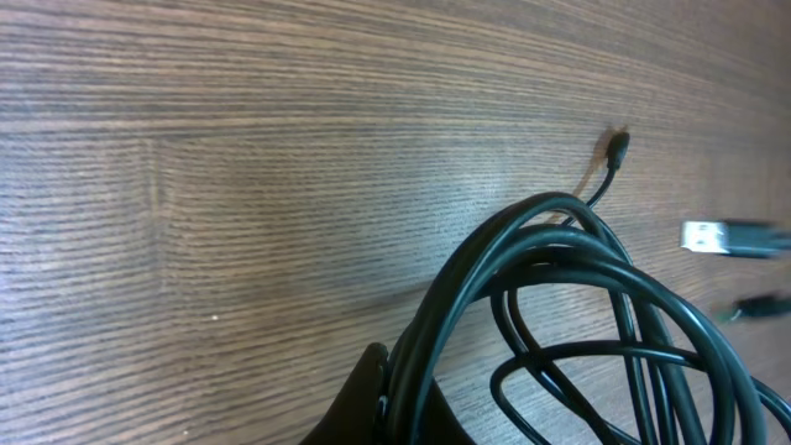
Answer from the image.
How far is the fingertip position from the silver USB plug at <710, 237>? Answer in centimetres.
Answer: ~29 cm
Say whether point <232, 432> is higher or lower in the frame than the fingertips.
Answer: lower
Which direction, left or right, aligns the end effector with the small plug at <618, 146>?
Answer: right
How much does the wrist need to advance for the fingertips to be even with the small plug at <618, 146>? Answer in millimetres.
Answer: ~144 mm
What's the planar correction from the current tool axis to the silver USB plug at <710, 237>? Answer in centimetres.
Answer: right by 22 cm, down by 6 cm
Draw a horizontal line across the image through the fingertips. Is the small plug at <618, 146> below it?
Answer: no
